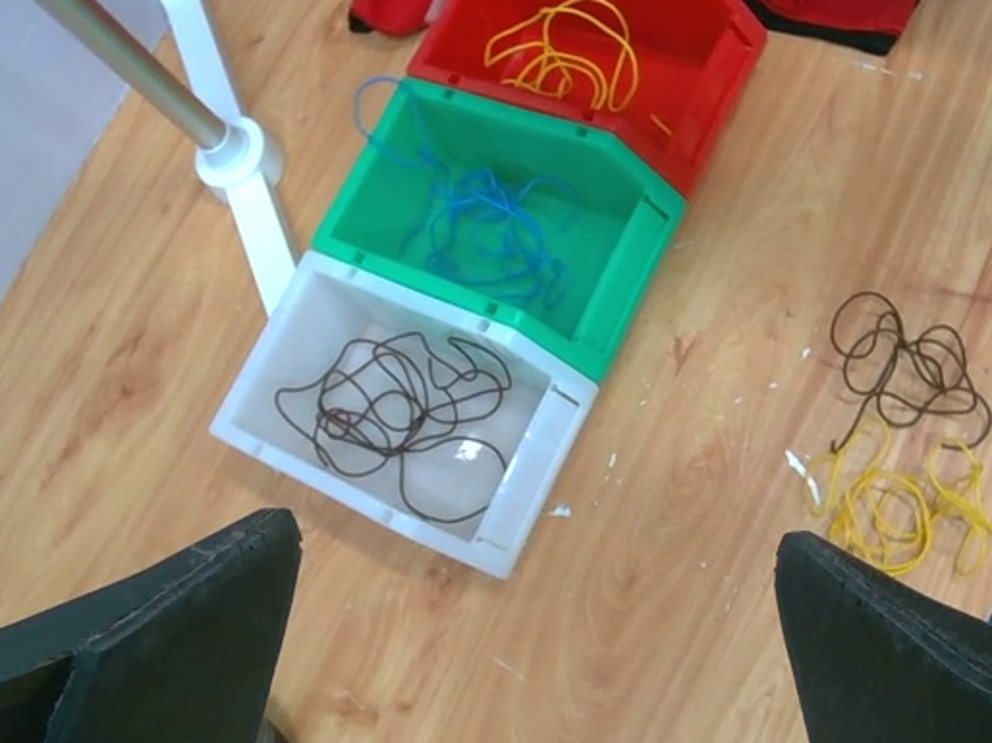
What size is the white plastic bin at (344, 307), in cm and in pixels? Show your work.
Physical size ~ 18.4 cm
Opposite edges: (262, 335), (552, 480)
Size in the image = sqrt((552 - 262)**2 + (480 - 335)**2) = 324 px
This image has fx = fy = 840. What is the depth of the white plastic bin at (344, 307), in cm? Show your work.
Distance = focal length * physical size / size in the image = 840 * 18.4 / 324 = 47.7 cm
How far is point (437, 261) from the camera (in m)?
0.546
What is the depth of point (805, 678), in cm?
12.9
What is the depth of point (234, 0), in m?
0.658
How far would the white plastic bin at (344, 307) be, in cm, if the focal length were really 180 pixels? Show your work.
Distance = focal length * physical size / size in the image = 180 * 18.4 / 324 = 10.2 cm
